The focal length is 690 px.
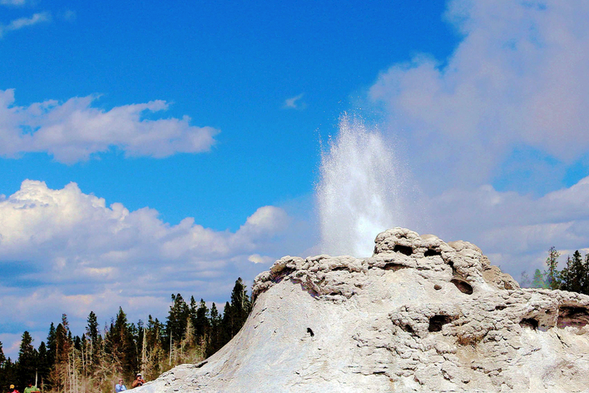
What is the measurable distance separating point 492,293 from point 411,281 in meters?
2.15

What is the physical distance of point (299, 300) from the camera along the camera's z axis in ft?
61.0

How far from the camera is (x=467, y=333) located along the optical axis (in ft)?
53.4

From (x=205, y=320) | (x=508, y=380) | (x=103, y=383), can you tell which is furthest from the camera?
(x=205, y=320)

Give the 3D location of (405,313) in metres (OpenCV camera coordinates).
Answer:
(2.69, 2.84, 16.57)

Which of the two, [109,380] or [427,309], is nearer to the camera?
[427,309]

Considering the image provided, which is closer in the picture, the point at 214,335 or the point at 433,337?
the point at 433,337

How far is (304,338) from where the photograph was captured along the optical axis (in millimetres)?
17640

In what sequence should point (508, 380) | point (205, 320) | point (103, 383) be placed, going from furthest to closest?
1. point (205, 320)
2. point (103, 383)
3. point (508, 380)

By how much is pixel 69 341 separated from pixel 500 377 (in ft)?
212

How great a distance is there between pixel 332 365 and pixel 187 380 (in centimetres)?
448

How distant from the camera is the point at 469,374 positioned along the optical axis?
15.8m

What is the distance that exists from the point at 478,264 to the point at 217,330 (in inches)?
1907

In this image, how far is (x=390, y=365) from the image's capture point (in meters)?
16.1

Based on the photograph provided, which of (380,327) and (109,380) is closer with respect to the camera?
(380,327)

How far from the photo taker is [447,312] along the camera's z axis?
16.5m

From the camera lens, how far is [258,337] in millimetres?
18589

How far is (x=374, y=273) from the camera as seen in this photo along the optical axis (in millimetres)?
18556

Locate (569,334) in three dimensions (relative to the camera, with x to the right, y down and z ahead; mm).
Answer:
(6773, 3408, 16602)

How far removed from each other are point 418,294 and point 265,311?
425 centimetres

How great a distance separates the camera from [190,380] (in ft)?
61.8

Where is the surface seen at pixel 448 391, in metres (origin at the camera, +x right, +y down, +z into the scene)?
(3.46, 4.38, 15.27)

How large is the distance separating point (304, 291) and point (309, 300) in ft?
1.14
